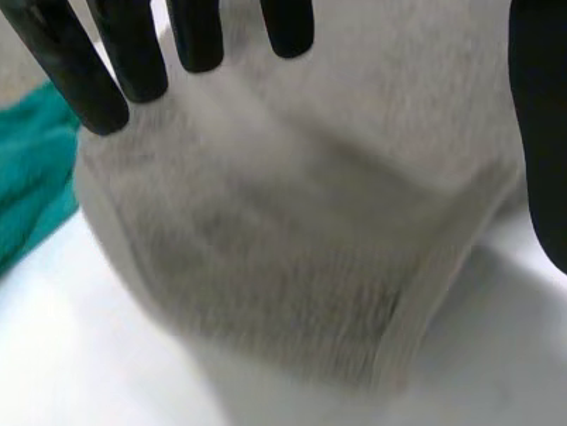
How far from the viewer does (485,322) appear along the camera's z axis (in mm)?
164

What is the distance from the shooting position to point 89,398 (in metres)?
0.217

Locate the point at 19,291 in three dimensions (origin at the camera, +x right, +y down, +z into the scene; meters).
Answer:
(-0.134, 0.040, 0.280)

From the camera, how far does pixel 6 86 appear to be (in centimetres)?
58.0

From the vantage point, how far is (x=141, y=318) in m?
0.233

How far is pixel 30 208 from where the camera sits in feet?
1.029

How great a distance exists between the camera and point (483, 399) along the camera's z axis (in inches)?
5.91

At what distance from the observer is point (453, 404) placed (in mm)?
152

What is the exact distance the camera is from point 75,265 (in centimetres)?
27.4

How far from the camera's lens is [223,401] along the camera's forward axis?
0.189m

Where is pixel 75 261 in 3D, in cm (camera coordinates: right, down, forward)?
(-10.4, 2.4, 27.7)

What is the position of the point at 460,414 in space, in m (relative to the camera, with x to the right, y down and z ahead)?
(0.049, 0.055, 0.150)
